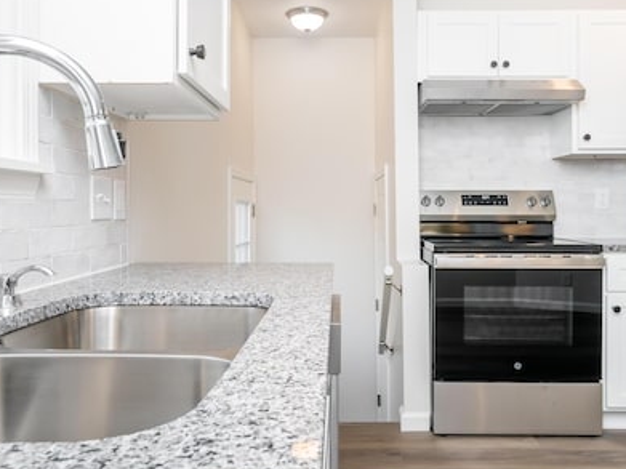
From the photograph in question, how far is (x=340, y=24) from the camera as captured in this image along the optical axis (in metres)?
4.43

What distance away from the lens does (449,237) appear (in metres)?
3.51

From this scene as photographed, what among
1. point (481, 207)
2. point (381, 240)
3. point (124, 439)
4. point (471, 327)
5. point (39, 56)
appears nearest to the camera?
point (124, 439)

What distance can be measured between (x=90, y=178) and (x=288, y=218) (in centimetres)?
301

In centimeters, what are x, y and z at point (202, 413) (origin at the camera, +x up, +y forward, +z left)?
(-15, 52, 9)

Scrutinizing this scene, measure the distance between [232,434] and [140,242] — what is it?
268cm

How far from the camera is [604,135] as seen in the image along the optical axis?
3.23 metres

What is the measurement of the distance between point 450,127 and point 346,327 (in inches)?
72.2

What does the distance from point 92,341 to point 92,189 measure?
0.59 m

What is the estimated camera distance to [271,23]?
172 inches

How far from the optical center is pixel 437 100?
313cm

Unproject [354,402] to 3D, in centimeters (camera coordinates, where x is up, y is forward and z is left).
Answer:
(-125, 462, -31)

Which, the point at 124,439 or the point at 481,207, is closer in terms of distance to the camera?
the point at 124,439

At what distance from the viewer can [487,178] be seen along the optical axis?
11.7 ft

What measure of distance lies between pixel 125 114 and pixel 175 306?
80cm

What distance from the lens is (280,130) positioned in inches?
189

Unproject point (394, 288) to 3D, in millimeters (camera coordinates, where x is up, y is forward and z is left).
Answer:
(-317, 3623, -475)

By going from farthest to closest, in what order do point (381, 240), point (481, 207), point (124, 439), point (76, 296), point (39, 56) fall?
point (381, 240)
point (481, 207)
point (76, 296)
point (39, 56)
point (124, 439)

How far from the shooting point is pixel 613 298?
2948 millimetres

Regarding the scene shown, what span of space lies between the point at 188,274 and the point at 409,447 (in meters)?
1.55

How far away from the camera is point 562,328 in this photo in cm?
291

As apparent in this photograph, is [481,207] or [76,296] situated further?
[481,207]

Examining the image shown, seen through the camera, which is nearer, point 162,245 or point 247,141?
point 162,245
